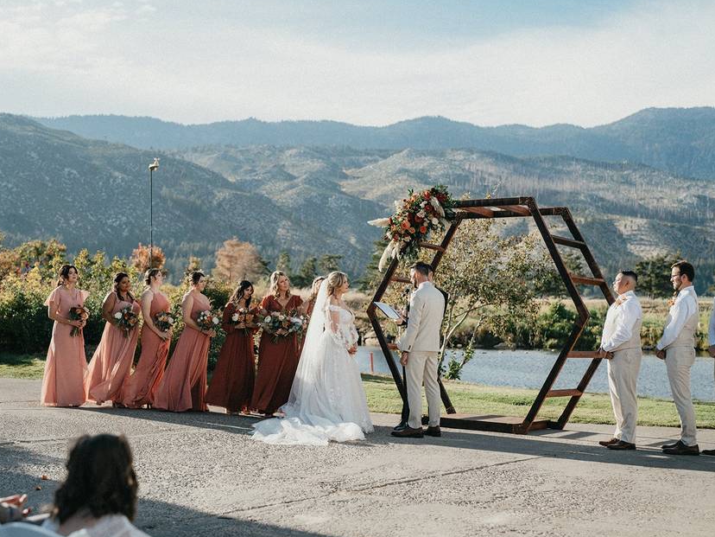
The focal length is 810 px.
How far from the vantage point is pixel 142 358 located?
13.1 meters

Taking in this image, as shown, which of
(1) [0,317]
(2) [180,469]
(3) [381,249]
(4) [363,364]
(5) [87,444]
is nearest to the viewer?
(5) [87,444]

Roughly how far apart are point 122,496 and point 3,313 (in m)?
21.5

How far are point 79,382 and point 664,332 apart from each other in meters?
8.79

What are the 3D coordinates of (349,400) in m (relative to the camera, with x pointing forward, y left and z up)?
(11.48, 0.12, -1.87)

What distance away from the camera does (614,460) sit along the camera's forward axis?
31.3ft

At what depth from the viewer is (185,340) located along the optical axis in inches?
512

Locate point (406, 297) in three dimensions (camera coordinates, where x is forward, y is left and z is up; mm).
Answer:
(21710, -1303, -762)

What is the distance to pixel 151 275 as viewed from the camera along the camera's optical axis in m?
12.7

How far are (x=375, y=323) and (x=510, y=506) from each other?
5993mm

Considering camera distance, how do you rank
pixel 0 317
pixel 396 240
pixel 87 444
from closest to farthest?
pixel 87 444
pixel 396 240
pixel 0 317

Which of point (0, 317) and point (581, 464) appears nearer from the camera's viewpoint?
point (581, 464)

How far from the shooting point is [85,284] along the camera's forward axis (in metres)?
26.8

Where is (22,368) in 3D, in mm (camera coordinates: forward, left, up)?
(19787, 8225, -2457)

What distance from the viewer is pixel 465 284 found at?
68.0 ft

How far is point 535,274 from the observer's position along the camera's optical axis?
2162cm

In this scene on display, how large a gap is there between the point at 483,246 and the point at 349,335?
31.9 feet

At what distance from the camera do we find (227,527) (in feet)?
20.6

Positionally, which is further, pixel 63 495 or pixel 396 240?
pixel 396 240

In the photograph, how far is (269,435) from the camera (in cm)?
1049

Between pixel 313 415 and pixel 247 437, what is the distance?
1.31m

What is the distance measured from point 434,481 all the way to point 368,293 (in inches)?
2217

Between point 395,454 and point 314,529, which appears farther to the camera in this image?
point 395,454
